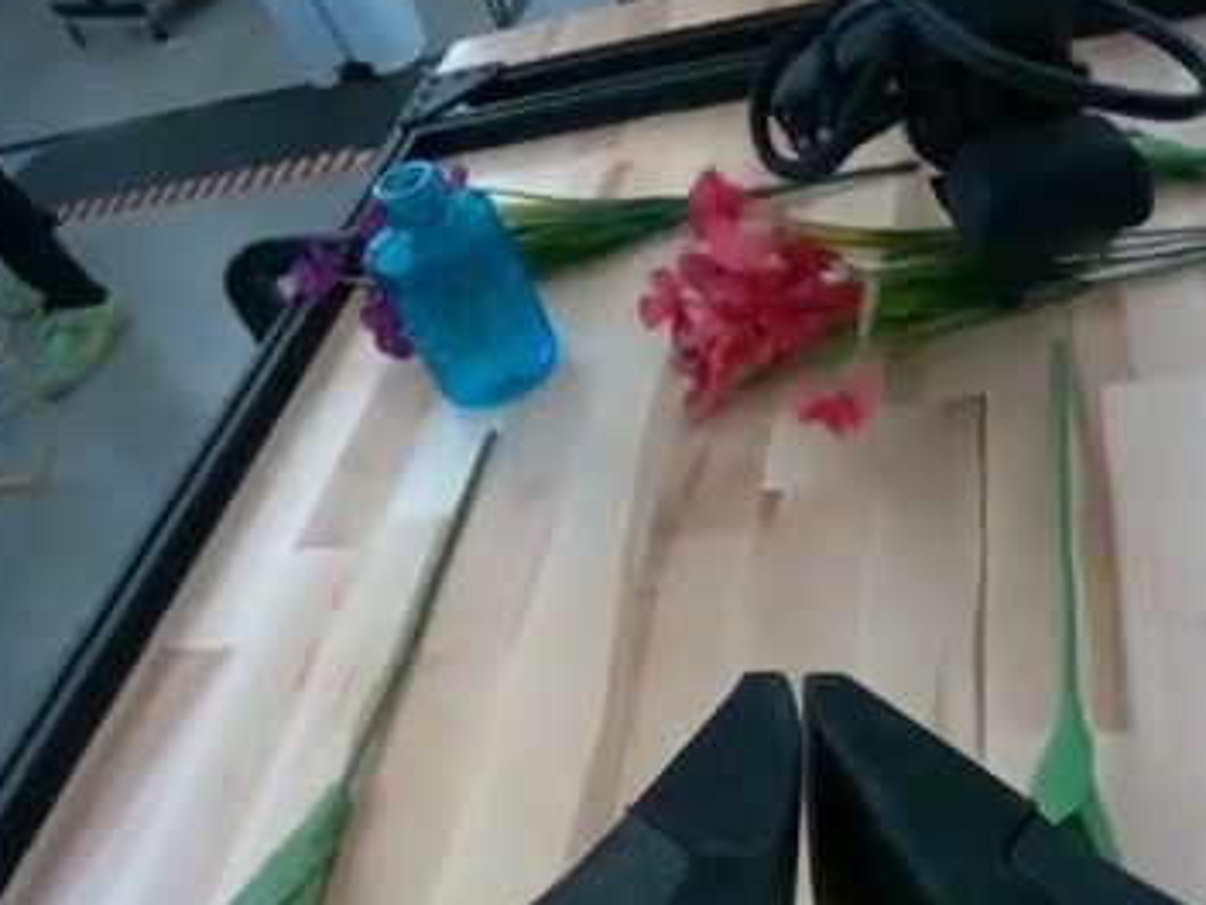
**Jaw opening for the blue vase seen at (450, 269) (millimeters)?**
Around 62 millimetres.

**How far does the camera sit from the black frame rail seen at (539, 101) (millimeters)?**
Around 705 millimetres.

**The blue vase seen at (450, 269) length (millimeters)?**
Around 115 millimetres.

